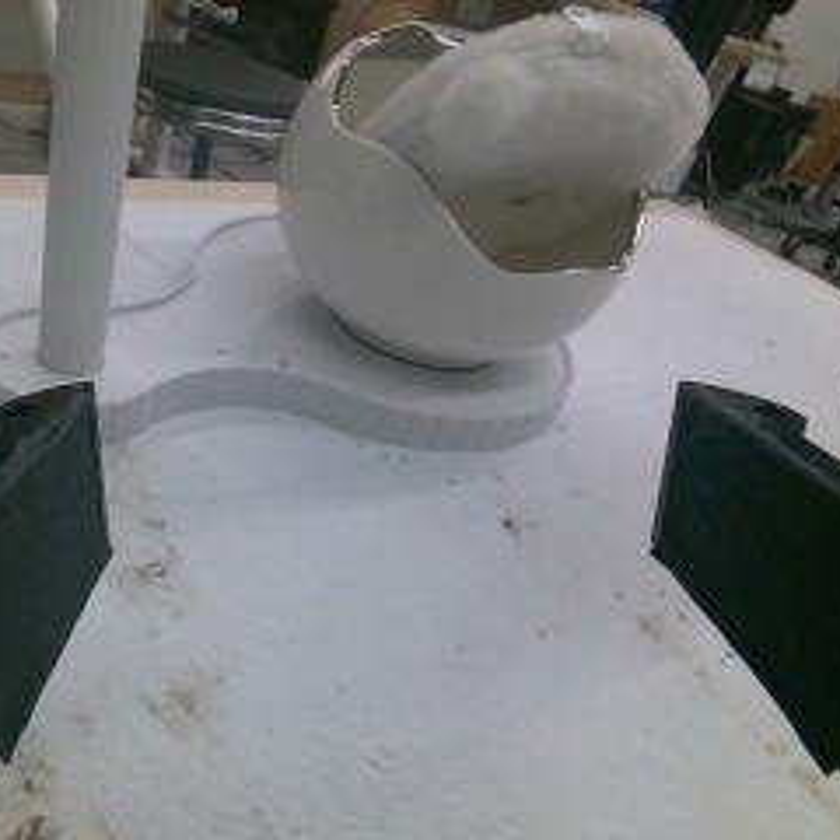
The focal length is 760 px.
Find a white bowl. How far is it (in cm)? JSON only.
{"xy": [425, 299], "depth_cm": 25.1}
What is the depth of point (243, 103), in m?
1.068
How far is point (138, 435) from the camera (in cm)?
23.8
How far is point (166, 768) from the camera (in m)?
0.156
